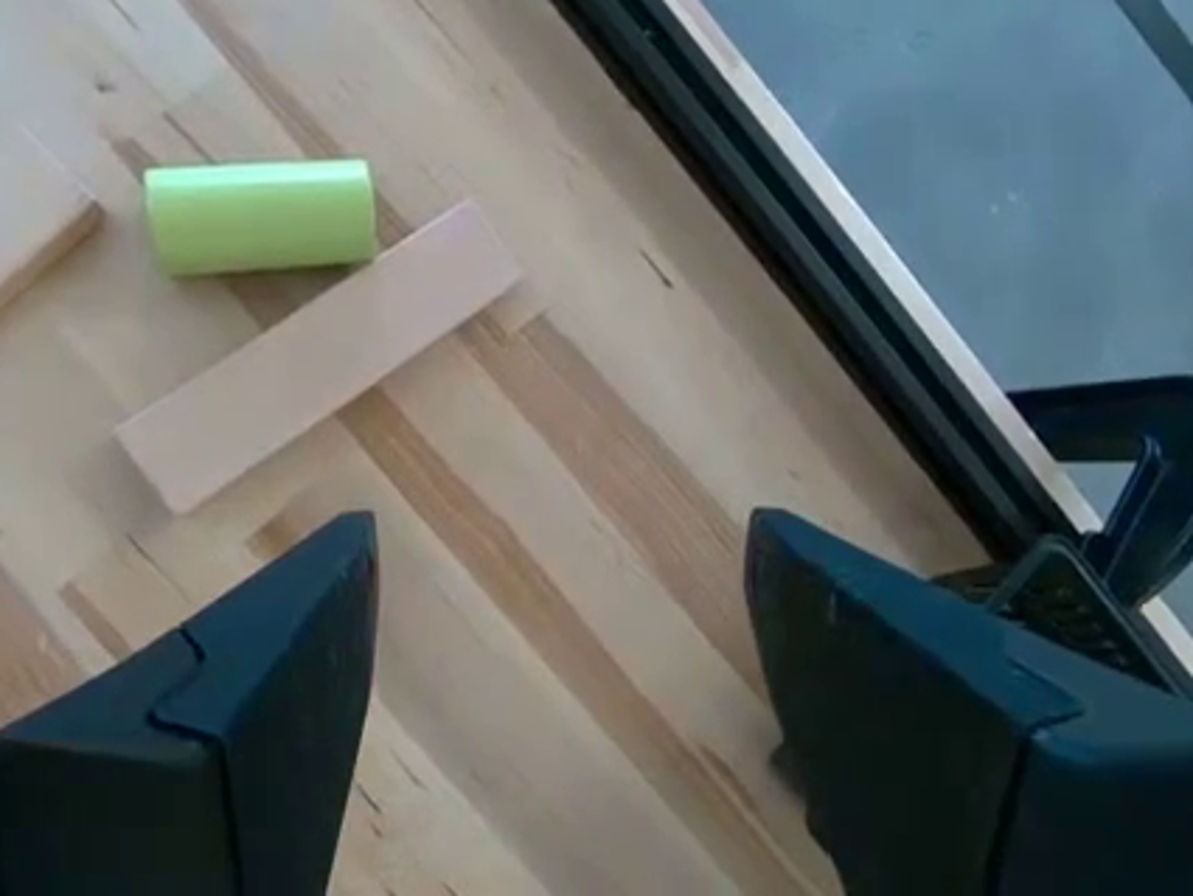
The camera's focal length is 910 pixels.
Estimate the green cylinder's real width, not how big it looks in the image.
Roughly 1.1 inches
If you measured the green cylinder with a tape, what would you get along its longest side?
Roughly 2.4 inches
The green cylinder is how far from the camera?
Roughly 9.7 inches
